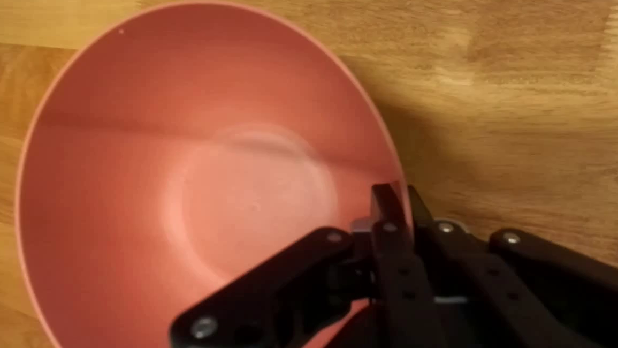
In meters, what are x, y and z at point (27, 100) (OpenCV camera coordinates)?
(-0.234, -0.061, 0.335)

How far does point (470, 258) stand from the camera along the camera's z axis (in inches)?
4.04

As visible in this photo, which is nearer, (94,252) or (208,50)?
(208,50)

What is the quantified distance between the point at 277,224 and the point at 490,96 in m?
0.132

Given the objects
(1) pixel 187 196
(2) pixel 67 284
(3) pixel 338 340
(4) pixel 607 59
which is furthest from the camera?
(1) pixel 187 196

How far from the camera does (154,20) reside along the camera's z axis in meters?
0.166

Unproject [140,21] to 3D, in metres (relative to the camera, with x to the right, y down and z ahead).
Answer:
(-0.070, -0.064, 0.166)

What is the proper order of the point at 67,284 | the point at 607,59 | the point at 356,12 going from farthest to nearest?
the point at 356,12
the point at 67,284
the point at 607,59

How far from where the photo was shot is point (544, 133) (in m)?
0.184

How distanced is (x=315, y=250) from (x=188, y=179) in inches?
5.66

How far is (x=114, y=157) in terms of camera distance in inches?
8.42

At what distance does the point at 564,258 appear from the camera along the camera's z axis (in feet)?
0.353

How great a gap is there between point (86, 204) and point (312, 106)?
5.01 inches

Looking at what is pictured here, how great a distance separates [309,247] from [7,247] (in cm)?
37.6

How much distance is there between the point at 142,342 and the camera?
0.202 meters

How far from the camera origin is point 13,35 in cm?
33.3

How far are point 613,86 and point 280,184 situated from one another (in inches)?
6.63

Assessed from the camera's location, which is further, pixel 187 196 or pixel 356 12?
pixel 187 196

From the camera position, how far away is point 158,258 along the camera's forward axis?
0.228 meters

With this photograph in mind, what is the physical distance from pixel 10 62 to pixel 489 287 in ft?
1.317

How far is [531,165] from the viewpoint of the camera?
18.8cm

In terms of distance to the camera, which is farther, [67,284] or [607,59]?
[67,284]

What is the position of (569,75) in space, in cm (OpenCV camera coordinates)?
(12.0, -4.6, 17.8)
